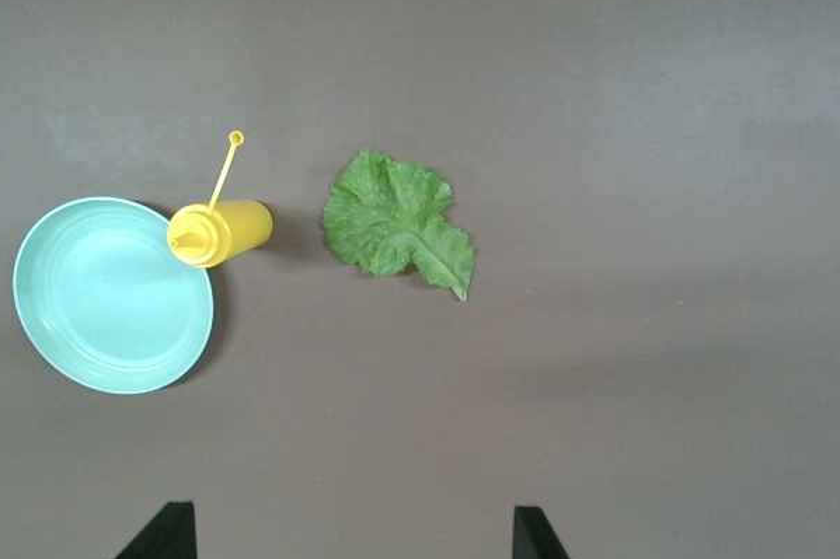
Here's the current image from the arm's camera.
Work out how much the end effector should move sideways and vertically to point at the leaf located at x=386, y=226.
right by 0.2 in and up by 4.3 in
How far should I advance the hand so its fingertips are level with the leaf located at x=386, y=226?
roughly 14.9 in
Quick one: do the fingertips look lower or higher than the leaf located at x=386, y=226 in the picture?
lower
